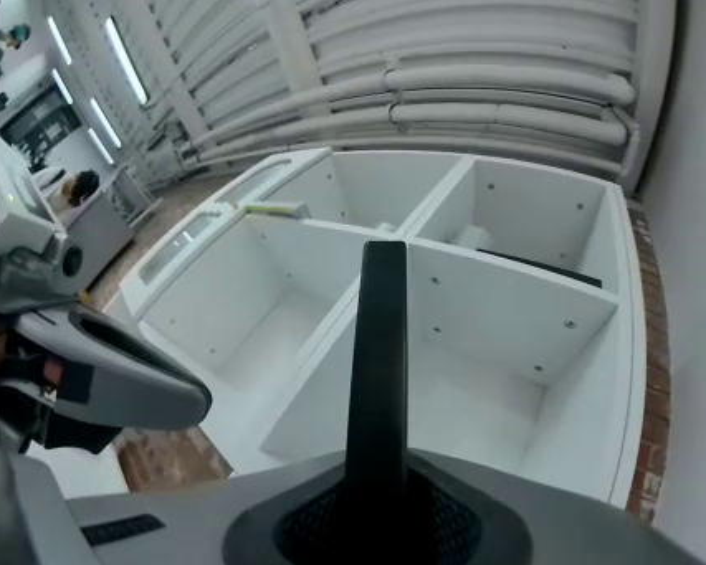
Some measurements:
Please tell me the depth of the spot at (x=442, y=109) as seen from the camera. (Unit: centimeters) Approximately 94.8 cm
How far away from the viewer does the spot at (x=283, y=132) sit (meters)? Approximately 1.587 m
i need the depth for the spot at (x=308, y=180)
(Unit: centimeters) Approximately 67.3 cm
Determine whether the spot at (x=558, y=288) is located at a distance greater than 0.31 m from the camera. Nope
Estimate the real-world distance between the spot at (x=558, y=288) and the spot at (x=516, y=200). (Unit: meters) Approximately 0.320 m
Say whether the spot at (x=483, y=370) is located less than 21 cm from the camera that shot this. Nope
